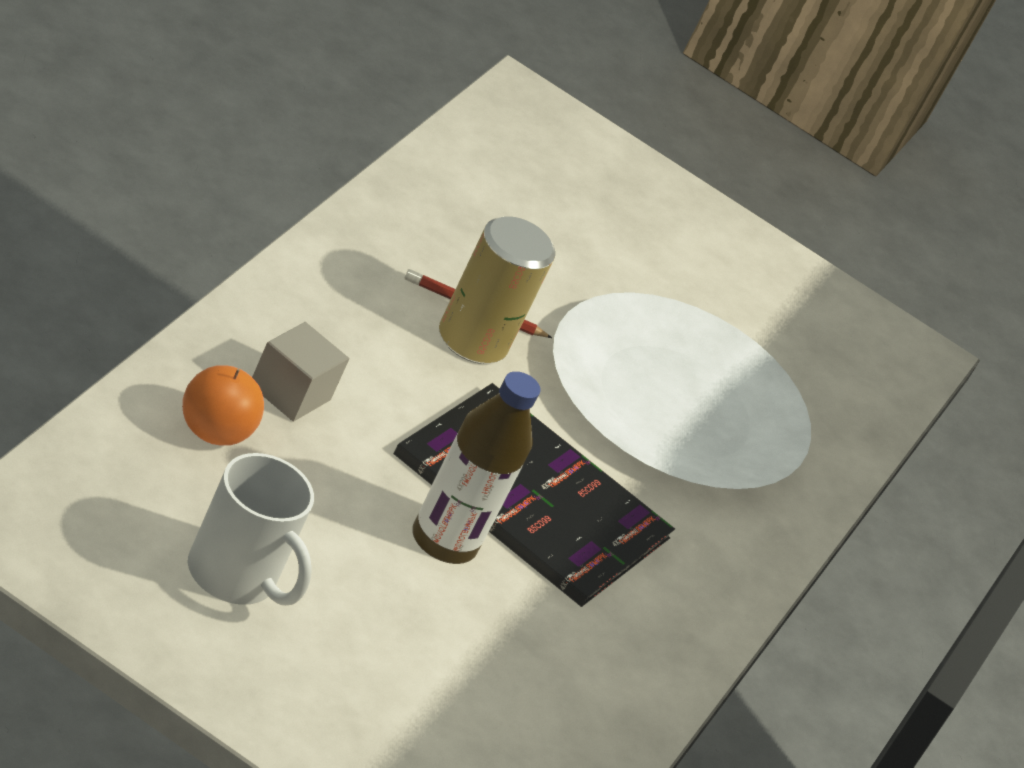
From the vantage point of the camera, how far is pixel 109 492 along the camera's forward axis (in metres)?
2.43

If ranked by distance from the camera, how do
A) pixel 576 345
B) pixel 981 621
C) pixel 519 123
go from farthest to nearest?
pixel 519 123 → pixel 576 345 → pixel 981 621

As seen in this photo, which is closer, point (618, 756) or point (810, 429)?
point (618, 756)

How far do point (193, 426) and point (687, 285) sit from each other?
62.0cm

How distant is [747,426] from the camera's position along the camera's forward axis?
2794 millimetres

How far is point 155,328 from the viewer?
3.57 metres

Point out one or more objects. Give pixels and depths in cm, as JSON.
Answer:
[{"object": "book", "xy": [554, 507], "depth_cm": 259.9}, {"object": "mug", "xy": [254, 532], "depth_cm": 234.4}]

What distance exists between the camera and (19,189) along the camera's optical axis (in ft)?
12.03

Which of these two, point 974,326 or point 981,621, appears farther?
point 974,326

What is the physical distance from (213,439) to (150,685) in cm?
26.7

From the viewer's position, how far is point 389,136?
4.03 meters

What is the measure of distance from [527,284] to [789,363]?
0.34 metres

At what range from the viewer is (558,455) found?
8.698 feet

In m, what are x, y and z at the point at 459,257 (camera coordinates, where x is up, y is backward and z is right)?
(0.116, -2.829, -0.048)

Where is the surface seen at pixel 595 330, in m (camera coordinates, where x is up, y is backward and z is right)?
(0.048, -2.801, 0.076)

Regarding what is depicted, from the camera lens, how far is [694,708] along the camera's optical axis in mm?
2498

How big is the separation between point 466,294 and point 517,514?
222 millimetres

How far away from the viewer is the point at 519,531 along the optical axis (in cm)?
255.9
